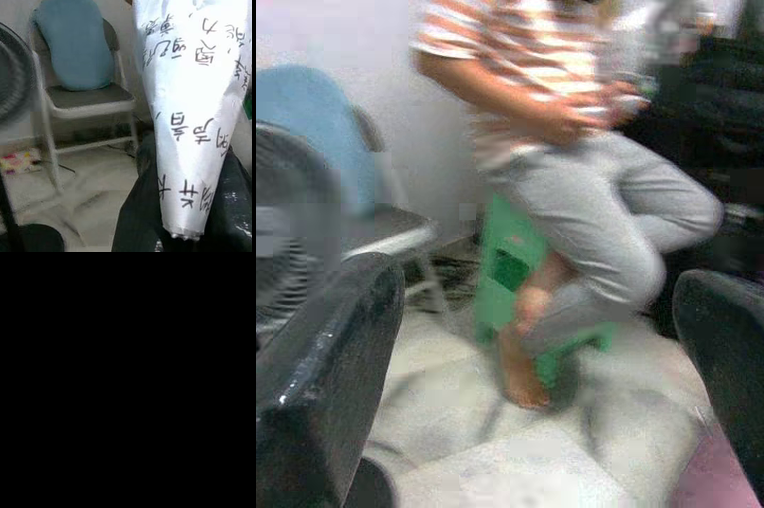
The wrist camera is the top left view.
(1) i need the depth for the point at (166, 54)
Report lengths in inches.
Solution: 2.6 inches
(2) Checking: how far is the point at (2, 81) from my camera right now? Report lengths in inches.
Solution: 27.5 inches
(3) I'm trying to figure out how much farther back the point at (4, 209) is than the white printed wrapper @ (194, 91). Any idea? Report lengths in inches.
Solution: 33.0 inches
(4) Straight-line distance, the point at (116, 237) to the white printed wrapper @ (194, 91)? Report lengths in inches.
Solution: 1.4 inches
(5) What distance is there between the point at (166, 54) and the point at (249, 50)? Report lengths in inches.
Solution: 0.8 inches
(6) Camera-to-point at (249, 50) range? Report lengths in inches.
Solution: 2.6 inches
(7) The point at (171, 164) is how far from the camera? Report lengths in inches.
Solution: 2.3 inches
